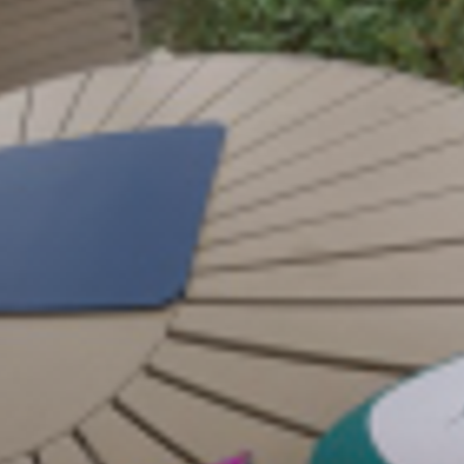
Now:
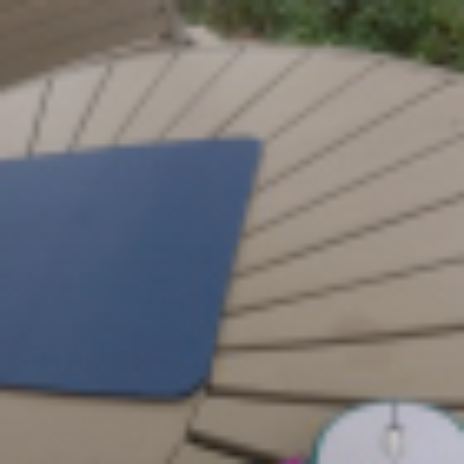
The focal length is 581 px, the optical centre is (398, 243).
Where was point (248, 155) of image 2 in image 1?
[215, 136]
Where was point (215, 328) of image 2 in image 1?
[189, 259]
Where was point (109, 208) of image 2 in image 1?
[95, 178]
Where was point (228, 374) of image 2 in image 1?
[200, 289]
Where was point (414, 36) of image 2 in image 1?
[365, 63]
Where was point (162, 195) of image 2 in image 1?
[142, 166]
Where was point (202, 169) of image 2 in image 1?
[176, 146]
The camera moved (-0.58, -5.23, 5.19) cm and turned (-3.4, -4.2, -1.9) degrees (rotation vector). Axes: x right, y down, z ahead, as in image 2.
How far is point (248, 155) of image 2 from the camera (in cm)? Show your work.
Same point in image 1: (215, 136)
Lens distortion: too large to triangulate
Estimated depth ≈ 36.1 cm
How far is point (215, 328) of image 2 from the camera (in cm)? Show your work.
Same point in image 1: (189, 259)
Lens distortion: too large to triangulate
Estimated depth ≈ 24.9 cm
